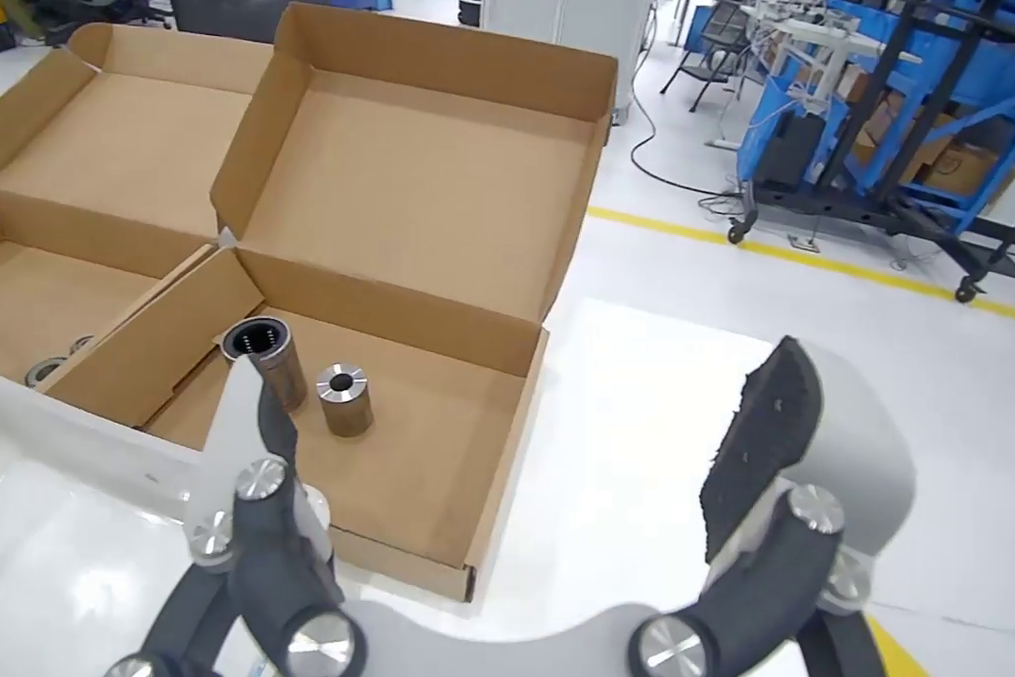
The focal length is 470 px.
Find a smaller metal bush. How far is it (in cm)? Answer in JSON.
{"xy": [344, 397], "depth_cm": 35.4}
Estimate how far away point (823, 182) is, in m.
2.011
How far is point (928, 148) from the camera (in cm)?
183.4
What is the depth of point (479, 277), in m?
0.421
